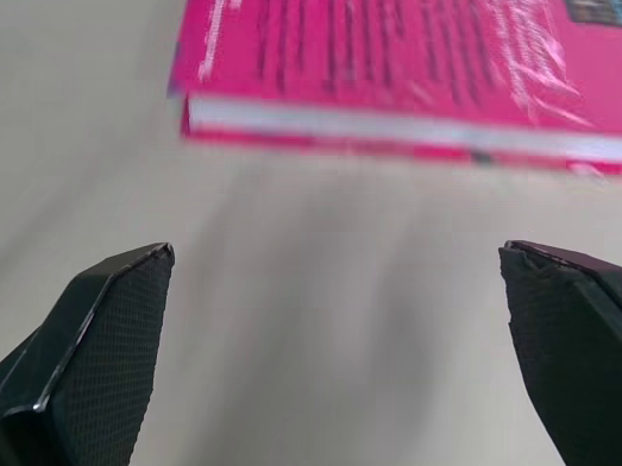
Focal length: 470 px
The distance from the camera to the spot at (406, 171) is 185 mm.
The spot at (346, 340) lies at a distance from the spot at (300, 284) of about 24 mm.
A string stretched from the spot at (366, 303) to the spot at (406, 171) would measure 57 mm.
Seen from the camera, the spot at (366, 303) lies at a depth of 161 mm.
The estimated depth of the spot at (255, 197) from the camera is 176 mm.
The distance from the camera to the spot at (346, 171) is 184 mm.
